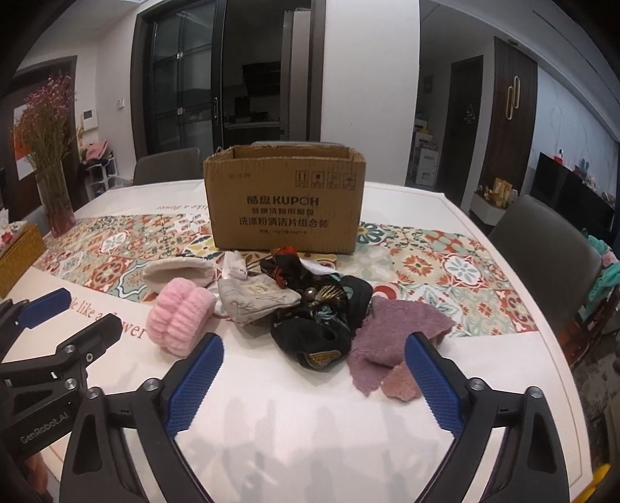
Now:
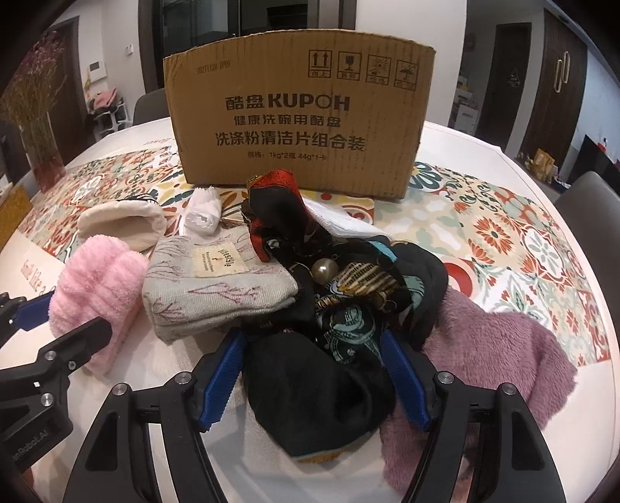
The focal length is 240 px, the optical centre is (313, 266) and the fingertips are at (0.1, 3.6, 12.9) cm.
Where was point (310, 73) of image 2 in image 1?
[296, 185]
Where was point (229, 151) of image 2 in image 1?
[247, 228]
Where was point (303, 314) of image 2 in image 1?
[304, 308]
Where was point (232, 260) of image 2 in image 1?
[266, 289]
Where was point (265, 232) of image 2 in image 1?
[283, 274]
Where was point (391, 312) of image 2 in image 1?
[343, 306]
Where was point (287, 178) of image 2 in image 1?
[292, 249]
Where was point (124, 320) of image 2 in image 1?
[201, 322]
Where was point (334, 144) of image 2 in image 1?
[311, 224]
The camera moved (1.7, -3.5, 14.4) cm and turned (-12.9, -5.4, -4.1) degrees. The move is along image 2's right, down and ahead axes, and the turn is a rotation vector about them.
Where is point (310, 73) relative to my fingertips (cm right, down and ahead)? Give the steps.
In image 1: (296, 185)
Lens distortion: too large to triangulate
Estimated depth: about 13.4 cm
Right of the camera: about -0.3 cm
Down from the camera: about -14.3 cm
Offset = (right, down, depth) - fingertips = (-0.3, -14.3, 13.4) - (0.1, 3.6, 12.9) = (-0.4, -17.9, 0.5) cm
If I closed now, would that point be between the fingertips? no
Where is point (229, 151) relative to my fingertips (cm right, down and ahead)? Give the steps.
In image 1: (247, 228)
Lens distortion: too large to triangulate
Estimated depth: about 19.5 cm
Right of the camera: about -7.9 cm
Down from the camera: about -10.8 cm
Offset = (right, down, depth) - fingertips = (-7.9, -10.8, 19.5) - (0.1, 3.6, 12.9) = (-8.0, -14.4, 6.6) cm
If I closed now, would that point be between the fingertips? no
